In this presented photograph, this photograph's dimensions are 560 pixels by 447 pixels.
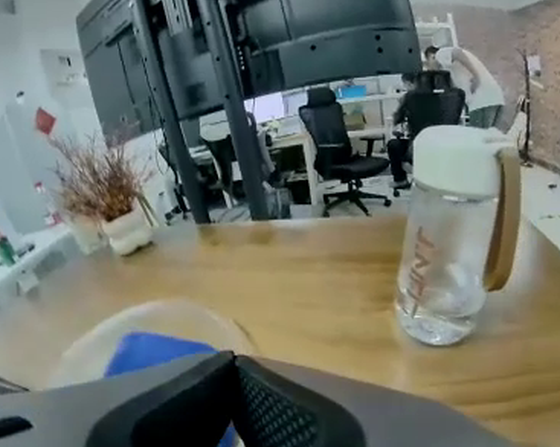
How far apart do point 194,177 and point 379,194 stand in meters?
2.039

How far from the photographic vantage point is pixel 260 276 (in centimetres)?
29.8

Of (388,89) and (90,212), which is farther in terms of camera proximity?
(388,89)

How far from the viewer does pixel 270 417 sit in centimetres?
7.3

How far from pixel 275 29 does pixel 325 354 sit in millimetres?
679

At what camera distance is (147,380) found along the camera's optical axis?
66 mm

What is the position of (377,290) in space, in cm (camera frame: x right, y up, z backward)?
(10.8, -7.1, -24.1)

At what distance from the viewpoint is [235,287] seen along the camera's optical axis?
0.284 m

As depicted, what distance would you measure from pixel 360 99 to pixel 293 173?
4.241 feet

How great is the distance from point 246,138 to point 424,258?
492 mm

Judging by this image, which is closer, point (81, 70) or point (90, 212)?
point (90, 212)

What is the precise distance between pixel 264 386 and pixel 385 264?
24.2 centimetres

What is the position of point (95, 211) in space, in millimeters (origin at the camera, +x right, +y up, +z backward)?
(-372, 31, -378)

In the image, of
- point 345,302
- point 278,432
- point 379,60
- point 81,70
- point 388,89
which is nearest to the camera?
point 278,432

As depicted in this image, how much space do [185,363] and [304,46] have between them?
2.119 feet

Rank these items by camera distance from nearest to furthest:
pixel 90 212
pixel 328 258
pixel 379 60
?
pixel 328 258 → pixel 90 212 → pixel 379 60

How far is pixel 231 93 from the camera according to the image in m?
0.497

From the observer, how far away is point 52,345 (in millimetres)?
203

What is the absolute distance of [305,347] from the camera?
0.630 feet

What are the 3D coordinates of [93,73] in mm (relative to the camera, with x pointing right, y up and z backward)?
(-759, 668, -696)

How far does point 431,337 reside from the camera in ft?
0.539

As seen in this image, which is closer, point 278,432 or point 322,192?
point 278,432

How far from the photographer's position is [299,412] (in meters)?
0.064
